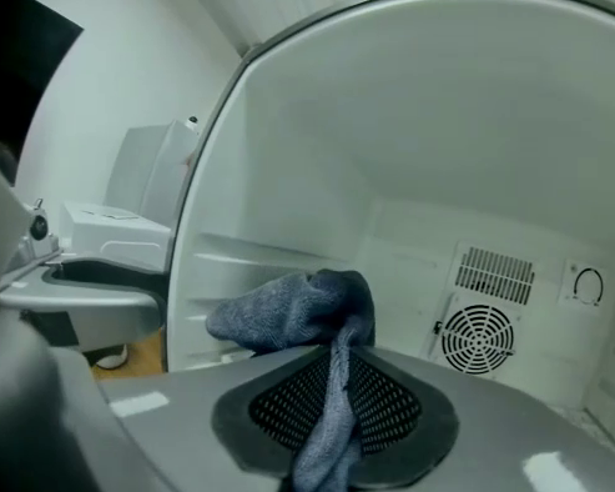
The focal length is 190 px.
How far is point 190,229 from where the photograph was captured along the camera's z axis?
0.099 meters

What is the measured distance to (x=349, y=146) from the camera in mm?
139

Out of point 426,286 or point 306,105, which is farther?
point 426,286

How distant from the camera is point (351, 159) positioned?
0.158m

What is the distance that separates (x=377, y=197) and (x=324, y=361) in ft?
0.661

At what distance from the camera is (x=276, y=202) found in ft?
0.442

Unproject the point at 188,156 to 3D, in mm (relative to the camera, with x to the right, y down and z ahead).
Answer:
(-733, -537, 1034)

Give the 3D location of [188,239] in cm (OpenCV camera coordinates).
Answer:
(-6.6, -0.4, 10.0)

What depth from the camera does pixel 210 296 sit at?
0.378 feet

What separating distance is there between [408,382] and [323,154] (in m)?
0.163

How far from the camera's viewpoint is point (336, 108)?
0.102 meters

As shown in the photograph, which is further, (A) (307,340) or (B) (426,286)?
(B) (426,286)

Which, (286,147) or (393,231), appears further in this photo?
(393,231)

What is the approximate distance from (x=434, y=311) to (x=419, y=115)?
19.9 cm

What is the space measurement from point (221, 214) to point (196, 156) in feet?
0.125

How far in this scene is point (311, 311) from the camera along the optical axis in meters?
0.105

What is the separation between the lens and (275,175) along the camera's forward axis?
0.419ft
